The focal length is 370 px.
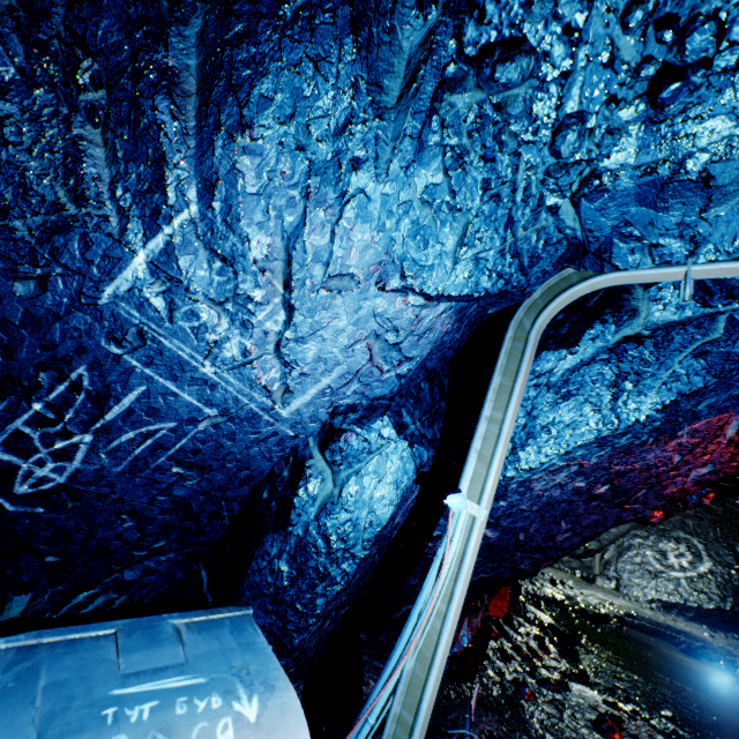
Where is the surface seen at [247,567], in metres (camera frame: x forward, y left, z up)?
(2.65, 0.87, -1.42)

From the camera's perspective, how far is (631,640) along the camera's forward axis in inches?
355

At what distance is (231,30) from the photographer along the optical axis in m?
1.48

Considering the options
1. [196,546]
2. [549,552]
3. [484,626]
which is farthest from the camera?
[484,626]

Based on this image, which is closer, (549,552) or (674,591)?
(549,552)

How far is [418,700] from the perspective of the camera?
216 cm

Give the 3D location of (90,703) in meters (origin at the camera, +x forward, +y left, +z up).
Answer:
(1.66, 1.25, -1.50)

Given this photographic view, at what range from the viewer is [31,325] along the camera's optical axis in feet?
5.69

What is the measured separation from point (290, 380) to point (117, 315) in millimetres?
992

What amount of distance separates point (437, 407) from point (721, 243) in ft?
6.56

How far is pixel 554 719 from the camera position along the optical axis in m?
4.06

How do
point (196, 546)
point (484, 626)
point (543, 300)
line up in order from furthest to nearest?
point (484, 626)
point (196, 546)
point (543, 300)

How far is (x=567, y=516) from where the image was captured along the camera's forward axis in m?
3.11

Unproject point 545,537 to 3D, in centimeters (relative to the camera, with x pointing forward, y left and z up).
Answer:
(330, -157, -150)

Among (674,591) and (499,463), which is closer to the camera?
(499,463)

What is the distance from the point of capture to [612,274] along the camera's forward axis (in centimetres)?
241

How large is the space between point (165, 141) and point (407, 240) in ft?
4.12

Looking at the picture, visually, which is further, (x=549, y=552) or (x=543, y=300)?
(x=549, y=552)

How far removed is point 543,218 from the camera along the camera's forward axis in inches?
89.5

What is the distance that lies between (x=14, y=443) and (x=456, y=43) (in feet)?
9.81

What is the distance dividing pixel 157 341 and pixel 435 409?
2.05m

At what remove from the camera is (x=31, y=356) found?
5.90ft

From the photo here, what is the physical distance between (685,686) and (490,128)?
1008 centimetres
